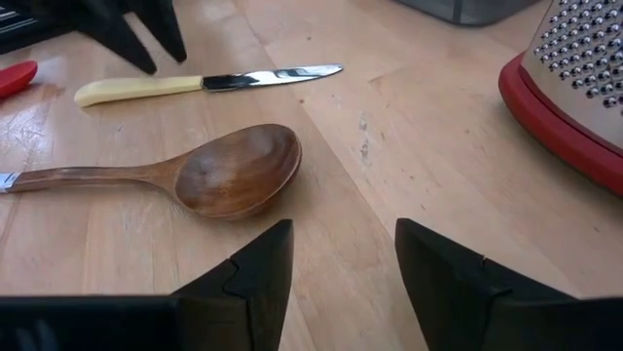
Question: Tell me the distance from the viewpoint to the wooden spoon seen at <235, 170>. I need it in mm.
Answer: ~151 mm

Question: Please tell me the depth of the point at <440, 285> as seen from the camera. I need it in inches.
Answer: ~3.0 in

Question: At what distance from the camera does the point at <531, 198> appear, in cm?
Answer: ~13.6 cm

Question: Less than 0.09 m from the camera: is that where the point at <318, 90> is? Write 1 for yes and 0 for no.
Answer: 0

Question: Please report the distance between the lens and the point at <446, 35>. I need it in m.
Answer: ~0.231 m

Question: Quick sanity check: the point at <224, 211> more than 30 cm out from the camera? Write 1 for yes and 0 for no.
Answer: 0

